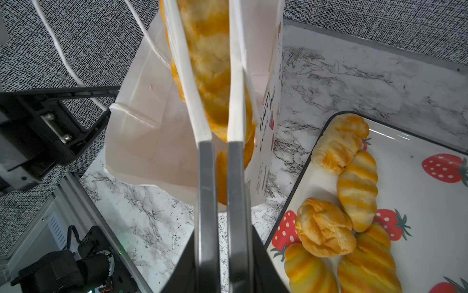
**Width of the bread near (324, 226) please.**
88 mm

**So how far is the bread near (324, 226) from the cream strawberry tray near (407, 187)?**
168 mm

